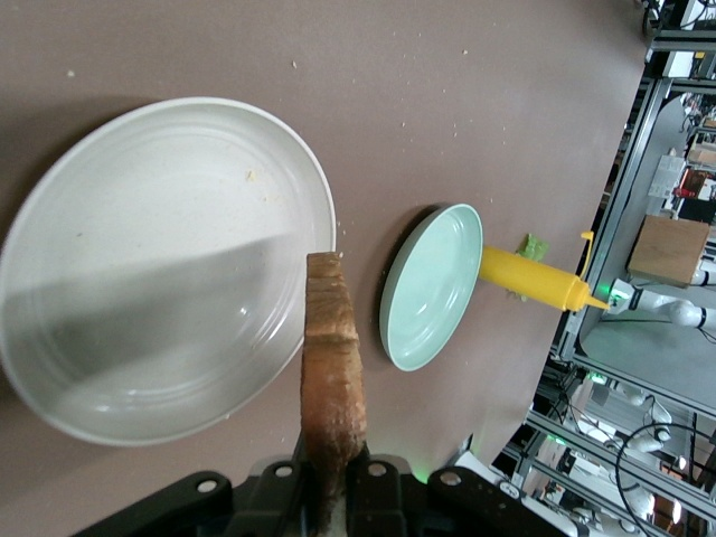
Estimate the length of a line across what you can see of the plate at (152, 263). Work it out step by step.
Actual span: about 19.0 cm
Edges: (101, 441), (220, 99)
Apparent span = sqrt((220 - 101)^2 + (441 - 99)^2) = 362 px
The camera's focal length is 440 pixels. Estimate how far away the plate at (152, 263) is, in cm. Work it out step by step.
Depth = focal length * actual span / apparent span = 440 * 19.0 / 362 = 23.1 cm
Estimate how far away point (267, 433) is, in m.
0.377
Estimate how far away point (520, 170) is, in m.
0.660
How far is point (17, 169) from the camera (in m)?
0.182
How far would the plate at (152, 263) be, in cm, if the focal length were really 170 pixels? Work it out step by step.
Depth = focal length * actual span / apparent span = 170 * 19.0 / 362 = 8.9 cm
